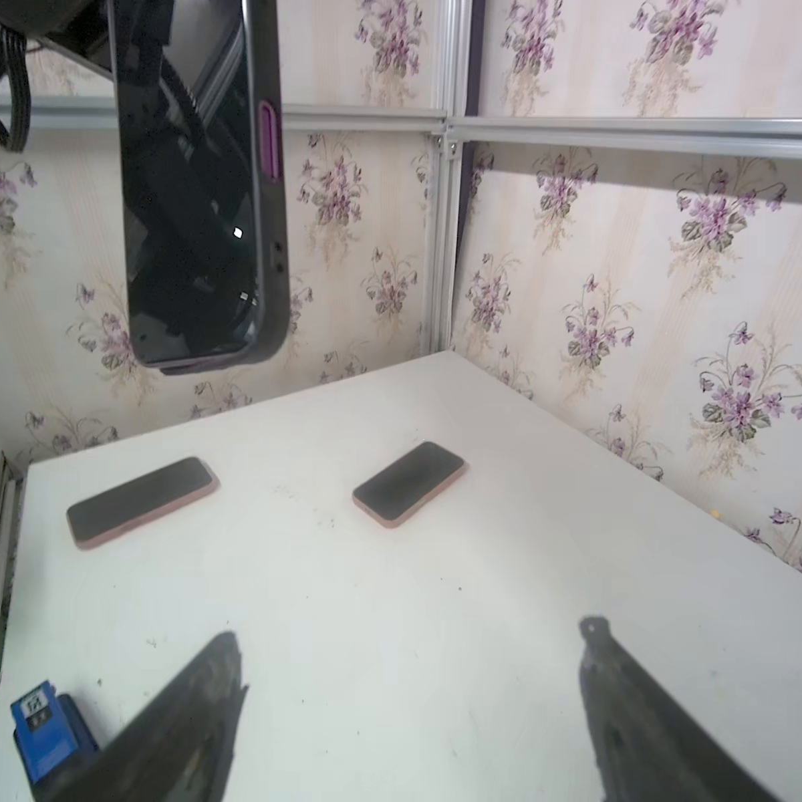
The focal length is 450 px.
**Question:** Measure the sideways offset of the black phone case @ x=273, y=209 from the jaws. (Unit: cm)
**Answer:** left: 3.3

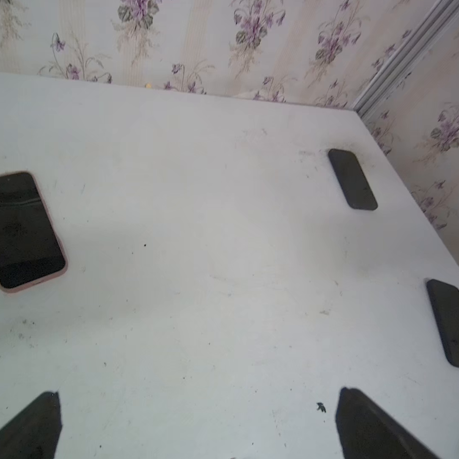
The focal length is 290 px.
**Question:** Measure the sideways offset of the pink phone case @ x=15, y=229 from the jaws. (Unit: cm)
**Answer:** left: 22.1

